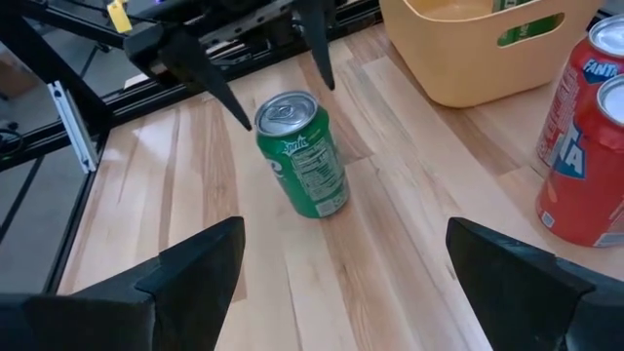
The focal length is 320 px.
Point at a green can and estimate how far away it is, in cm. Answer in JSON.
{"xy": [293, 133], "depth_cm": 25.1}
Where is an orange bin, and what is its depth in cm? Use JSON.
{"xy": [445, 32], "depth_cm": 29.1}
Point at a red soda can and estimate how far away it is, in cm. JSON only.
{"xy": [581, 194], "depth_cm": 21.4}
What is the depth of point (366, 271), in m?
0.288
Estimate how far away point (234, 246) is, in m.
0.096
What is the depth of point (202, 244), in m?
0.082
